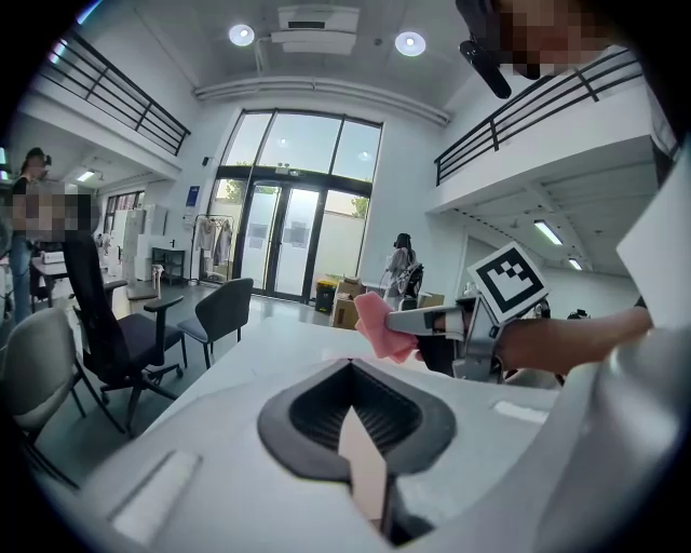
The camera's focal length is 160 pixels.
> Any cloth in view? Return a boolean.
True
